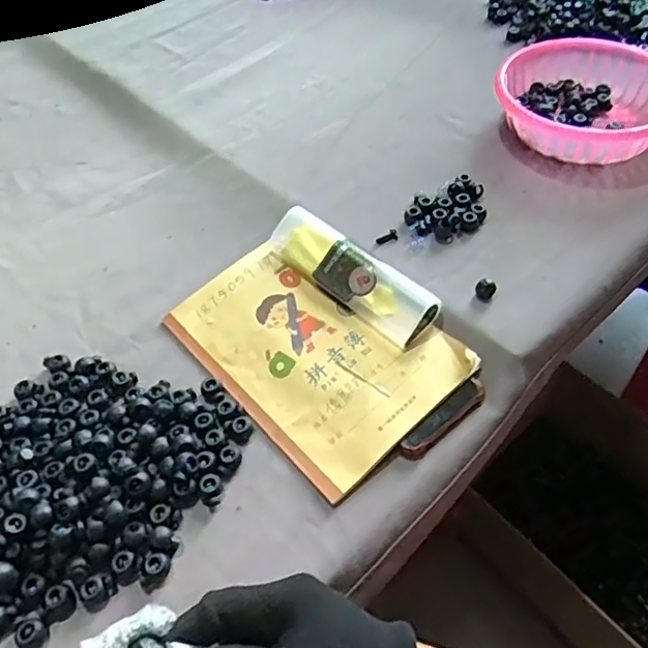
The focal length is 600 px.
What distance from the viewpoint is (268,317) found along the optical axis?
0.473m

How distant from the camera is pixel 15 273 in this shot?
1.779 feet

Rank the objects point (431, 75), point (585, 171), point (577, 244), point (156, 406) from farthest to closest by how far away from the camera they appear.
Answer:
1. point (431, 75)
2. point (585, 171)
3. point (577, 244)
4. point (156, 406)

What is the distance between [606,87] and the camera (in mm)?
608

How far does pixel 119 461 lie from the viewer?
39.8cm

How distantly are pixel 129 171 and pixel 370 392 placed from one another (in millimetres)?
364

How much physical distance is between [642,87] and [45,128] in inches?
25.42

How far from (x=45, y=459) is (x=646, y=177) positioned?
1.770ft

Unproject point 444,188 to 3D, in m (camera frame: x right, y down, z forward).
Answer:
(0.109, -0.122, 0.530)

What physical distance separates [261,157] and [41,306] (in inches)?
9.52

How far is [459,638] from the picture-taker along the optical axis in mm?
826

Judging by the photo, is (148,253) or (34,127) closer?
(148,253)

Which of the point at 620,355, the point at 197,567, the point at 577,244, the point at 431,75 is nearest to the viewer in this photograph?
the point at 197,567

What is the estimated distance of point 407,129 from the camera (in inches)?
23.30

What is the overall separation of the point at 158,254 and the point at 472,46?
436mm

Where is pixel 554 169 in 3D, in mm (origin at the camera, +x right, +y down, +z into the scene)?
(216, -146, 548)

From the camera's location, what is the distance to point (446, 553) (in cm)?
83.9

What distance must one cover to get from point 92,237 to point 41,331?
0.364 feet

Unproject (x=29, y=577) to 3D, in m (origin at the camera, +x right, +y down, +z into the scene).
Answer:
(-0.170, 0.146, 0.367)

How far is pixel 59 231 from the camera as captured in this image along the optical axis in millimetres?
575

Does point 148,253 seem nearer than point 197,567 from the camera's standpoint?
No

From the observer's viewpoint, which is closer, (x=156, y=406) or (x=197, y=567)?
(x=197, y=567)

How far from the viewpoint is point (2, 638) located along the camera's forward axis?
356 millimetres
